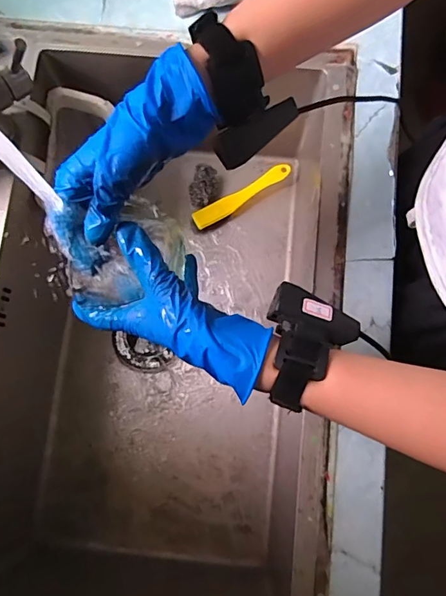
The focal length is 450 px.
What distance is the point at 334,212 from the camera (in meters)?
0.509

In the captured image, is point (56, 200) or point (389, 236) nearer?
point (56, 200)

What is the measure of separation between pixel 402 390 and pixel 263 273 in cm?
43.0

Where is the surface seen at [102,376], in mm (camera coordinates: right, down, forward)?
(-179, 119, 679)

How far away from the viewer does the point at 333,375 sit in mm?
302

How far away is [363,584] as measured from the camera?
0.430 meters

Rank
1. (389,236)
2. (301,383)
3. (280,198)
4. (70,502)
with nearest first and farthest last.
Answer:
(301,383) < (389,236) < (70,502) < (280,198)

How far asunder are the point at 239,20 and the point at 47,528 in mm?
641

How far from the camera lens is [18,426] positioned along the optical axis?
2.044ft

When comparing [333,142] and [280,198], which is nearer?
[333,142]

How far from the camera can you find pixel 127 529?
2.072 ft

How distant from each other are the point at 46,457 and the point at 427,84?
1241 mm

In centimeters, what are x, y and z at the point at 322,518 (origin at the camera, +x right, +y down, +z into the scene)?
(10.0, 22.1, 44.3)

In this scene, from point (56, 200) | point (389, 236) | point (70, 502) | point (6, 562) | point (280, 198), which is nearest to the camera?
point (56, 200)

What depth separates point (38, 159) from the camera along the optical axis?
56.9cm

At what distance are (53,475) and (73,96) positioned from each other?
1.703 feet

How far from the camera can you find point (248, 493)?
636 millimetres

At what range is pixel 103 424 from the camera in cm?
66.8

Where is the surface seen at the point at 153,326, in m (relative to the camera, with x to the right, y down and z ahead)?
(-0.052, 0.022, 0.341)

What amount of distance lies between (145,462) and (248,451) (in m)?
0.152

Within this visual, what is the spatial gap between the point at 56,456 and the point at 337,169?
0.544m

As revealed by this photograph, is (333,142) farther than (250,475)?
No

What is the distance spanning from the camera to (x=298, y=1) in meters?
0.307
